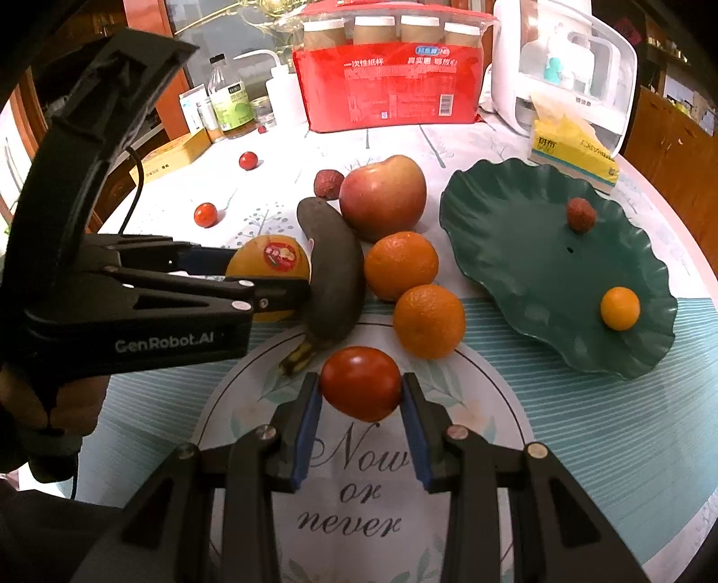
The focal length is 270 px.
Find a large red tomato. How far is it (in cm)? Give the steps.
Location: (360, 384)
Endpoints: (348, 416), (376, 348)
Apparent size = √((376 − 348)² + (416 − 348)²) = 74 px
Physical size ≈ 3.0 cm
Depth = focal length × physical size / apparent size = 270 × 3.0 / 74 = 10.9 cm
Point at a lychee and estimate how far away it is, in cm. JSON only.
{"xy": [581, 215], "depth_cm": 17.3}
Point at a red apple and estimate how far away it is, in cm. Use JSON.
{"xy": [383, 195], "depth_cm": 17.1}
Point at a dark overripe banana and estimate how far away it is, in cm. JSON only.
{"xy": [332, 278], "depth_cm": 16.0}
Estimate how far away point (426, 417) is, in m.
0.080
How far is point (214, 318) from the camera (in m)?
0.077
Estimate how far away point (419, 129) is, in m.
0.350
